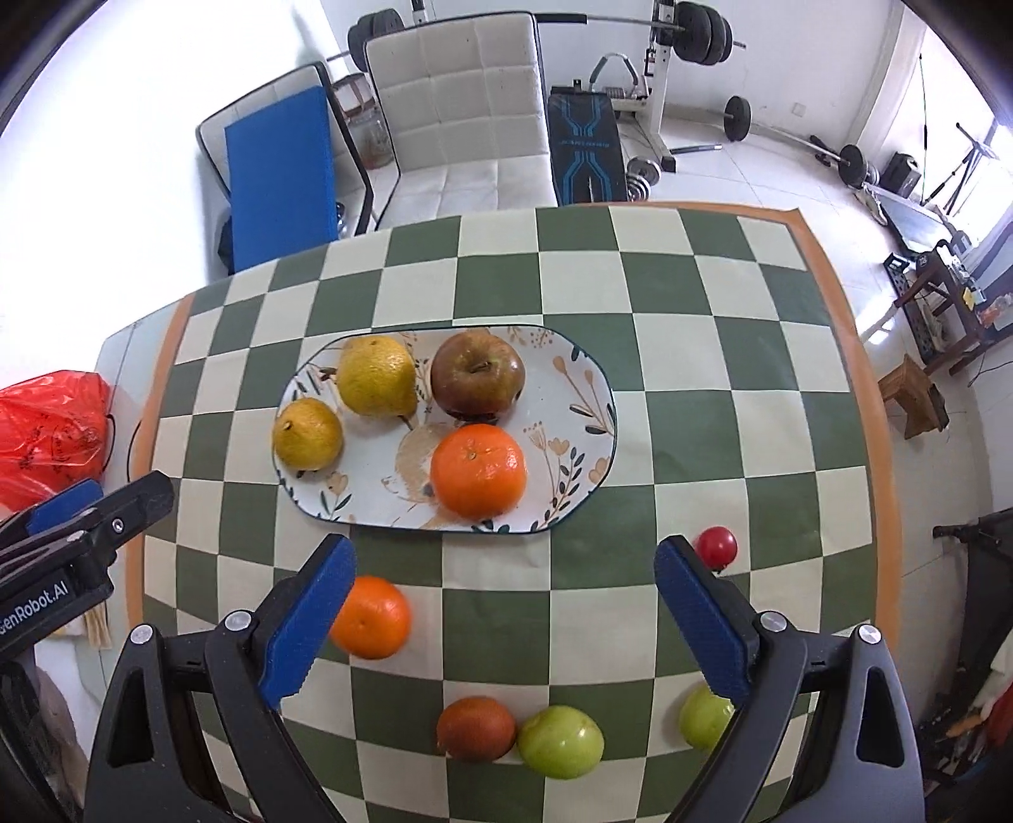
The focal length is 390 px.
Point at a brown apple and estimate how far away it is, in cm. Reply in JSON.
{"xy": [478, 374], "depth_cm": 24.9}
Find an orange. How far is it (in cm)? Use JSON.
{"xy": [478, 470], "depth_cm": 23.5}
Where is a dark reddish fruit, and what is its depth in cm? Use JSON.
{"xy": [475, 727], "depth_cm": 19.4}
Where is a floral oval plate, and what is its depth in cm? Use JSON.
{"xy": [573, 386], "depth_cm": 29.0}
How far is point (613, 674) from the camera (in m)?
0.237
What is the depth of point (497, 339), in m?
0.258
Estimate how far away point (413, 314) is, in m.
0.343
